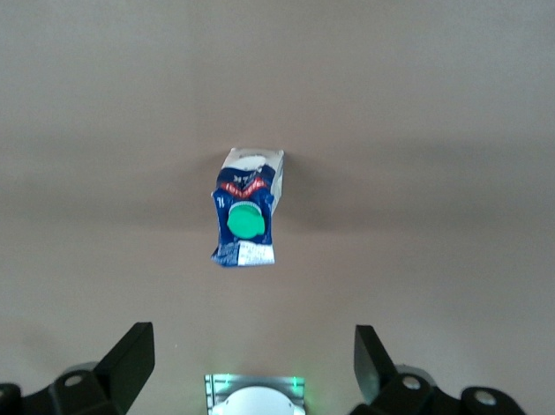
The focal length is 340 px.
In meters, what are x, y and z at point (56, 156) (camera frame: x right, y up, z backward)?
(-0.325, 0.075, -0.500)

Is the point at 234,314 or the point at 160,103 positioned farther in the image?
the point at 234,314

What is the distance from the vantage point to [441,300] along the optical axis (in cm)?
57.4

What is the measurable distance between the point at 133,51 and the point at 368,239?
16.73 inches

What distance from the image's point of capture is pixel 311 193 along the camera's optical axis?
1.669 ft

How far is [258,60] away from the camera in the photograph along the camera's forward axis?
44.0 centimetres

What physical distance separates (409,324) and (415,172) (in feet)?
0.923

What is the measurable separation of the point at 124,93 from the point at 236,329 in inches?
16.81

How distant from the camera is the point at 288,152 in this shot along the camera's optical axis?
48.6 centimetres

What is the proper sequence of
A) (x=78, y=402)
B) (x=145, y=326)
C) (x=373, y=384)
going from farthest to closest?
(x=145, y=326)
(x=373, y=384)
(x=78, y=402)

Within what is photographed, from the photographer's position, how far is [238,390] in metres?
0.660

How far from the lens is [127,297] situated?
595 mm

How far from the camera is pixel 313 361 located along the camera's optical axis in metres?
0.638

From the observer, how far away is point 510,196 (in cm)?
49.7

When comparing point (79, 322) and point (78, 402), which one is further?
point (79, 322)

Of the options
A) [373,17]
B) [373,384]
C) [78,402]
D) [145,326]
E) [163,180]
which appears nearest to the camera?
[78,402]

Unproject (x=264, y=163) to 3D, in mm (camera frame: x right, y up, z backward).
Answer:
(-15, 50, -391)

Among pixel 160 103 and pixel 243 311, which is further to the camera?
pixel 243 311

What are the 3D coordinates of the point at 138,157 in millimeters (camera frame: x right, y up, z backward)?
(-203, 73, -496)

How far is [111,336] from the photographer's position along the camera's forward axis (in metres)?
0.631

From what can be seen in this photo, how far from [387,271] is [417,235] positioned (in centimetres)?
7.7

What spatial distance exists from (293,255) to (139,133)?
29.4 centimetres

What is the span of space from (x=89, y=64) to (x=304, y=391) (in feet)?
2.196
